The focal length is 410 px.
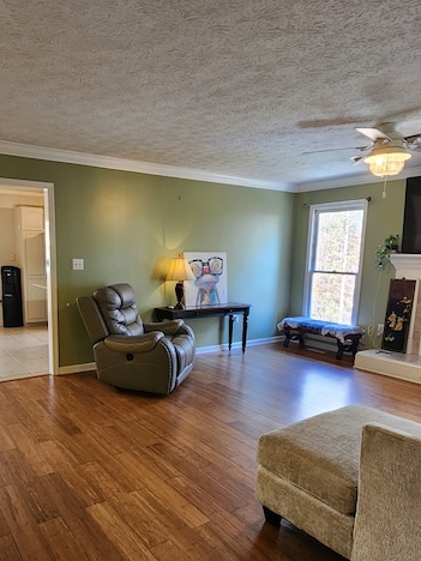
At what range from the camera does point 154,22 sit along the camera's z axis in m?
2.01

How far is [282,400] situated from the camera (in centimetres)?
399

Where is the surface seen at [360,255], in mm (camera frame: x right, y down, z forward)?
(2066, -287, 6092)

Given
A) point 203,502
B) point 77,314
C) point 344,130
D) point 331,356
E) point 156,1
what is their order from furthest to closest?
point 331,356 > point 77,314 > point 344,130 > point 203,502 > point 156,1

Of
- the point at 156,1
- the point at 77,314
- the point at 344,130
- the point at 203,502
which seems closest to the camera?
the point at 156,1

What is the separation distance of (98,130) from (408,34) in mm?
2451

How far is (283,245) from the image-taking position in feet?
22.7

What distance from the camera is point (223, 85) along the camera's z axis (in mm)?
2800

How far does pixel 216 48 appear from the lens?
2.29m

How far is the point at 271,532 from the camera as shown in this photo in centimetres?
202

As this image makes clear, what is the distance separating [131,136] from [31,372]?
2.83 metres

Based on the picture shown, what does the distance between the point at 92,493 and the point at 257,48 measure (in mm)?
2631

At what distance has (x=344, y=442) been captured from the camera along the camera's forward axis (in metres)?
1.99

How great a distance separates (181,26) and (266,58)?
0.57 meters

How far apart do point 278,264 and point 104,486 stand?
5.09m

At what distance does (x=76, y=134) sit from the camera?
3.84 metres

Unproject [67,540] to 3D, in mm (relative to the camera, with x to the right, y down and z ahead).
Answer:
(-713, 1301, 1819)

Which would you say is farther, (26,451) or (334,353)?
(334,353)

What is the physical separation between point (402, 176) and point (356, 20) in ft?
12.9

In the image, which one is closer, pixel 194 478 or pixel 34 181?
pixel 194 478

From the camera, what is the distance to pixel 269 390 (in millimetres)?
4303

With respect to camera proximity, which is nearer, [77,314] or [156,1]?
[156,1]

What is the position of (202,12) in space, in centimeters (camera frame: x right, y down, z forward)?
(-6, -116, 195)
